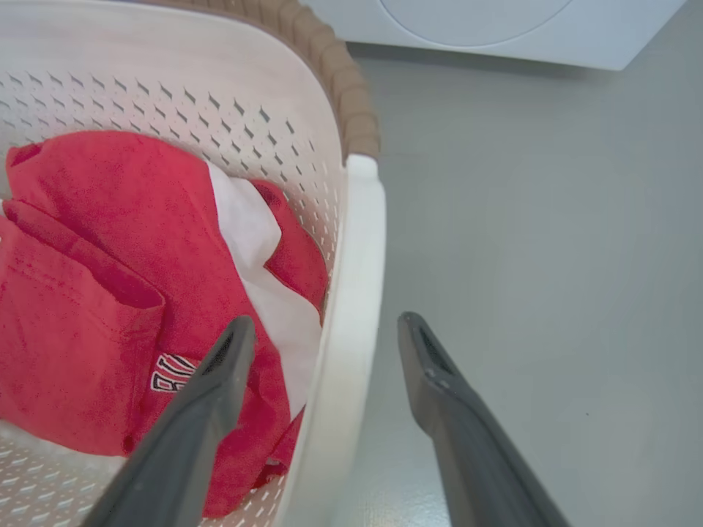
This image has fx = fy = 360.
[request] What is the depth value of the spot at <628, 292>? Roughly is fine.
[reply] The spot at <628, 292> sits about 9 in away.
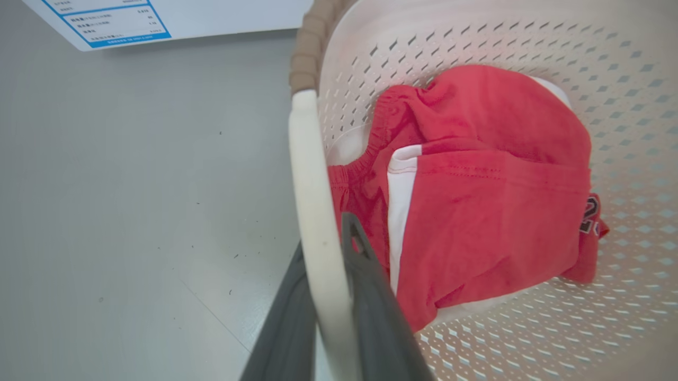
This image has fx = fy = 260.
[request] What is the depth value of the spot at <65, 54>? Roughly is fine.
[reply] The spot at <65, 54> sits about 9 in away.
